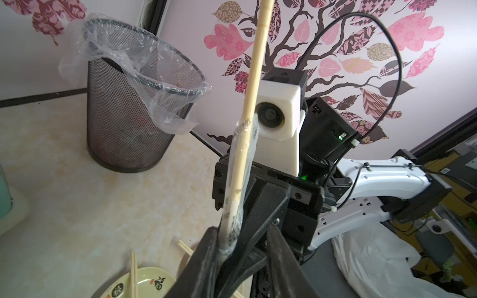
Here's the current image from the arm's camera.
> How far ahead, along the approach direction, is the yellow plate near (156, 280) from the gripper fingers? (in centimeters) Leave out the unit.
11.3
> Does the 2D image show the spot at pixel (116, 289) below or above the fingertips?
below
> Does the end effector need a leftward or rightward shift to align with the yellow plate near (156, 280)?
left
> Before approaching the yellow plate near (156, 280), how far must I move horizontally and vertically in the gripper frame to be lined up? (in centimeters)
16.3 to the left and 28.2 down
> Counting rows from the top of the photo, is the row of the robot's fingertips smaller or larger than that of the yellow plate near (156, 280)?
smaller
